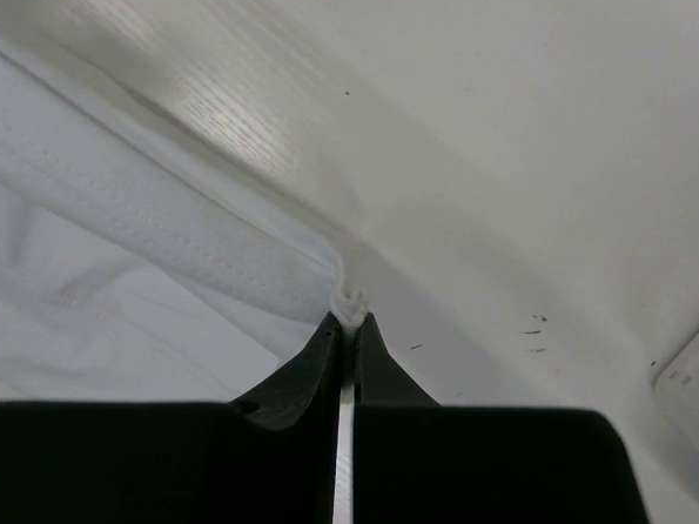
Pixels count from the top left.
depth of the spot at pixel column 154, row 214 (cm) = 25.2
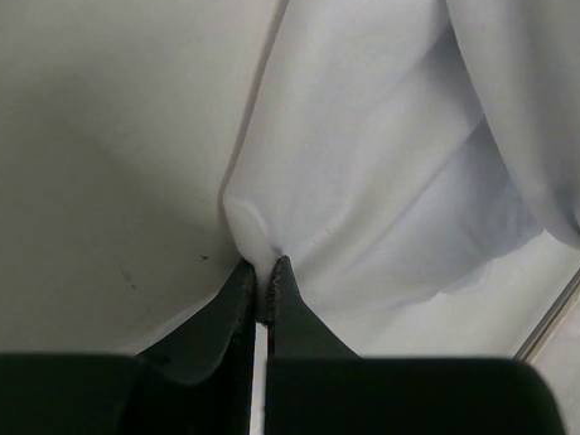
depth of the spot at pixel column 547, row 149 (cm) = 17.0
